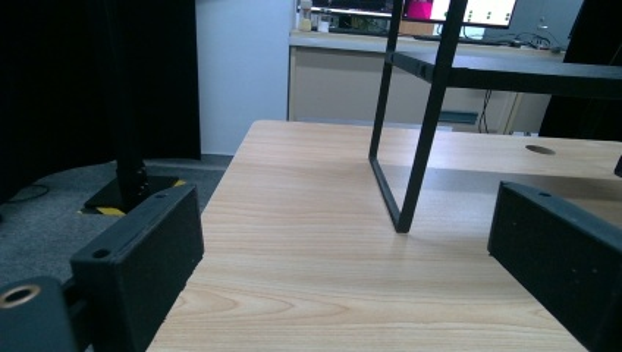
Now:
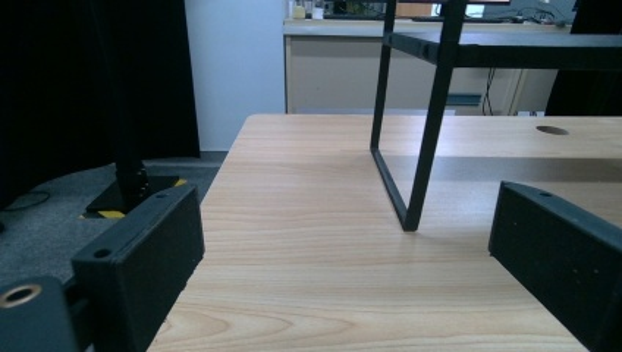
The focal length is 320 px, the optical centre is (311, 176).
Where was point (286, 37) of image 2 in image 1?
[292, 48]
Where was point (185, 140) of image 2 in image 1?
[187, 142]
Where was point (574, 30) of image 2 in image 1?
[567, 58]
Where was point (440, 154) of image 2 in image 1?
[435, 166]
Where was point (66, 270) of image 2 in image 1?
[62, 263]
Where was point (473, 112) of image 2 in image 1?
[469, 129]
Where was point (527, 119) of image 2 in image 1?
[518, 138]
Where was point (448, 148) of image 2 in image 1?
[442, 161]
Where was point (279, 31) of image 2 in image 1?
[285, 42]
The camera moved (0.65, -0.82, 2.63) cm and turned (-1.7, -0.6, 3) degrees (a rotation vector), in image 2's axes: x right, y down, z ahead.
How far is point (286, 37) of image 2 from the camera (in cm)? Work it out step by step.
Same point in image 1: (292, 48)
Lens distortion: small
Without the rotation = (292, 48) rotated by (1.7, 0.6, -3) degrees = (288, 38)
Shift in x = 288 - 286 = 2 px, too small to triangulate
Estimated depth ≈ 152.0 cm
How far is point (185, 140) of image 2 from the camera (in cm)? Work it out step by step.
Same point in image 1: (187, 142)
Lens distortion: small
Without the rotation = (187, 142) rotated by (1.7, 0.6, -3) degrees = (189, 139)
Shift in x = 189 - 185 = 4 px, too small to triangulate
Estimated depth ≈ 153.6 cm
